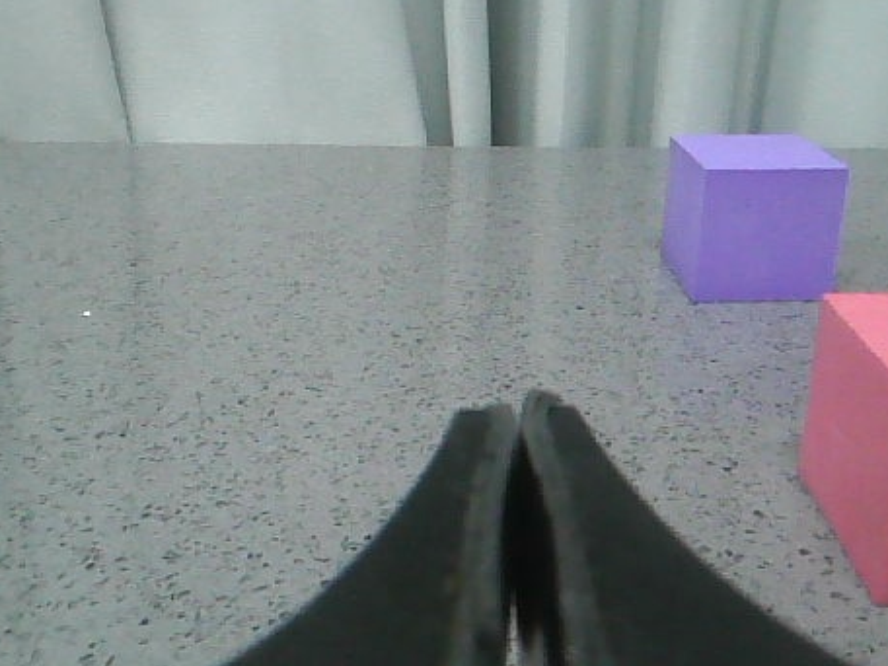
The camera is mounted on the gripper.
The width across the purple cube works out to 79 millimetres.
